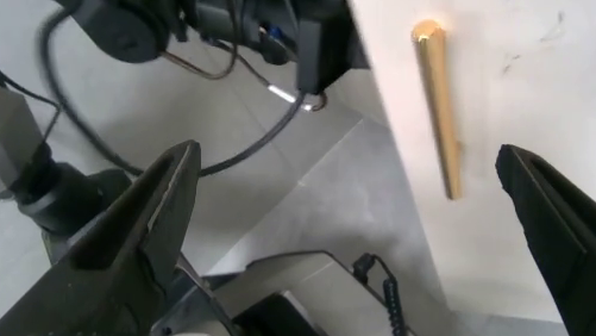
(1) How far back from the lens is pixel [298, 126] in inches?
Solution: 38
(2) depth from camera for pixel [414, 306]
Use inches.
Solution: 30
(3) I need to know: is pixel [62, 122] nearer the camera than pixel [393, 215] is?
Solution: yes
(4) closer one? pixel [334, 203] / pixel [407, 294]
Solution: pixel [407, 294]
